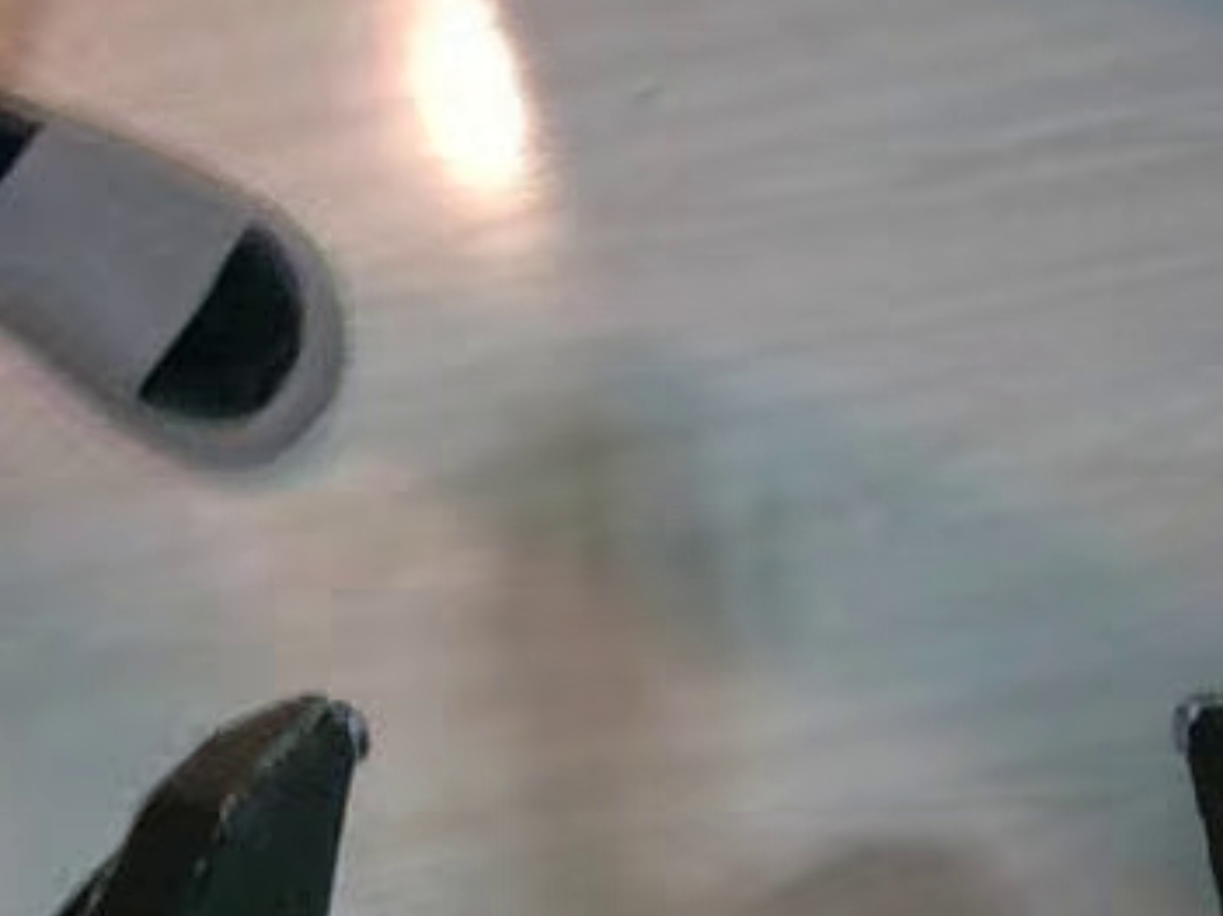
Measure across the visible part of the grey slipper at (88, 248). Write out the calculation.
True size: about 9.6 cm
Edges: (23, 340), (157, 154)
Apparent size = sqrt((157 - 23)^2 + (340 - 154)^2) = 229 px
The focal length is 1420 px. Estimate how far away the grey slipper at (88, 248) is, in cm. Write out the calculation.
Depth = focal length * true size / apparent size = 1420 * 9.6 / 229 = 59.5 cm
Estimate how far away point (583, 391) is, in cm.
58.9
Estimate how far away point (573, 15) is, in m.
0.642
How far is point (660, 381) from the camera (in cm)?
58.8
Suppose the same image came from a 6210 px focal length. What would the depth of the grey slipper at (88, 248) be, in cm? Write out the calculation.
Depth = focal length * true size / apparent size = 6210 * 9.6 / 229 = 260.3 cm
